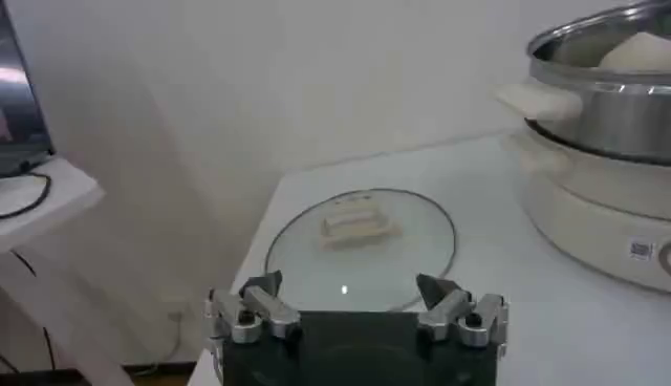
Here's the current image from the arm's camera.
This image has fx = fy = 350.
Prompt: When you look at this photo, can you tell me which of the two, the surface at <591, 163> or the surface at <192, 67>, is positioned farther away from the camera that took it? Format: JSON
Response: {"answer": "surface at <192, 67>"}

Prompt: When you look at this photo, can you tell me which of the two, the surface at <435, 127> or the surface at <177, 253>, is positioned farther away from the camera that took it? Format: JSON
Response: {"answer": "surface at <177, 253>"}

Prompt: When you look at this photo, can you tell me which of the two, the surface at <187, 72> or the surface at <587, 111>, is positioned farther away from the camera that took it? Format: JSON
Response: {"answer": "surface at <187, 72>"}

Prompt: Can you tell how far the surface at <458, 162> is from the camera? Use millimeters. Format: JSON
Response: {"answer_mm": 642}

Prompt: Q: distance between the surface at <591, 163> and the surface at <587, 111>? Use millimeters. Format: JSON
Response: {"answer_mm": 50}

